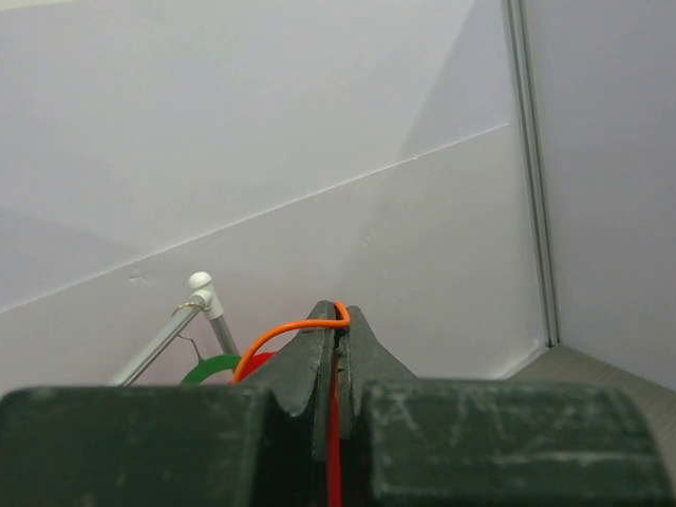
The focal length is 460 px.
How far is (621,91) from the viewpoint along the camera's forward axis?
80.8 cm

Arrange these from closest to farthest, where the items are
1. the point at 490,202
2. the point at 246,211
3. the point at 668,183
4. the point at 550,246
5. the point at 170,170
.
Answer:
the point at 170,170 < the point at 246,211 < the point at 668,183 < the point at 490,202 < the point at 550,246

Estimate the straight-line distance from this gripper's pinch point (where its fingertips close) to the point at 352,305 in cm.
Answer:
72.8

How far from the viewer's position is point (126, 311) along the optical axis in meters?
0.69

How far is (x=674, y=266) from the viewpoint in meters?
0.84

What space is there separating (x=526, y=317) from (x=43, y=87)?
3.500ft

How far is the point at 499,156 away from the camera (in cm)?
98.2

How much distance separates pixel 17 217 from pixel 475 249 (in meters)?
0.83

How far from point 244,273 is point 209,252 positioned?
6.7cm

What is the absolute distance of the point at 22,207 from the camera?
60.7 centimetres

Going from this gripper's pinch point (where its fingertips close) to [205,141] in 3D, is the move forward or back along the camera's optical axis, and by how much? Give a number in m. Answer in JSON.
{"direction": "forward", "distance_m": 0.548}

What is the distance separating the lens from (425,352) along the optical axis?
0.98 meters

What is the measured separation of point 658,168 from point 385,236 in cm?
50.2

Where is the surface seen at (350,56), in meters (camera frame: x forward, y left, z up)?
(0.781, -0.021, 0.337)

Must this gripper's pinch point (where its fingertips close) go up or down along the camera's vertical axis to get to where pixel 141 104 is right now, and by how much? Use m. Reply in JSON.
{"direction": "up", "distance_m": 0.231}

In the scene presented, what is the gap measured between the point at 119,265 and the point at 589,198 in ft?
2.94

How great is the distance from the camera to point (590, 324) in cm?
105.7

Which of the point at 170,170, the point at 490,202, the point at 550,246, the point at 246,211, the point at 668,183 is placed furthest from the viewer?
the point at 550,246

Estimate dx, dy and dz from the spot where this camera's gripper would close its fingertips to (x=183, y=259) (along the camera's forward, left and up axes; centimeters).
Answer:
(56.4, 24.0, 1.0)

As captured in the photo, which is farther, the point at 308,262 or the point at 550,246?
the point at 550,246

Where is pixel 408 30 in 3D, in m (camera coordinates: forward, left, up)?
(0.824, -0.128, 0.405)

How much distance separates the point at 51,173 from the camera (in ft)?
2.02

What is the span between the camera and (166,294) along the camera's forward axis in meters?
0.71

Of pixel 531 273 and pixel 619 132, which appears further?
pixel 531 273

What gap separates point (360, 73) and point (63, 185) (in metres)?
0.50

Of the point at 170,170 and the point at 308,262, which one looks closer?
the point at 170,170

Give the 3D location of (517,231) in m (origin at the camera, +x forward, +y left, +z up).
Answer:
(1.049, -0.414, 0.050)
